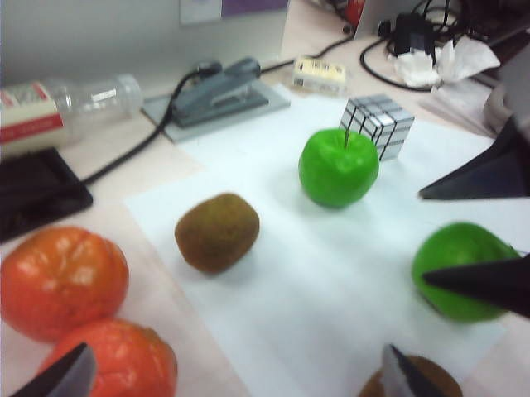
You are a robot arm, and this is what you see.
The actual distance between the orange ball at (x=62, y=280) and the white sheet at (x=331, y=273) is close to 21.0 centimeters.
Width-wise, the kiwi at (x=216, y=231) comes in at 6.8 centimeters.
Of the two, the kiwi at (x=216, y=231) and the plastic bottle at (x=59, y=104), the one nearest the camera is the kiwi.
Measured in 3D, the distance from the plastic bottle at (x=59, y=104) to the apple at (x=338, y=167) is 27.2 centimeters.
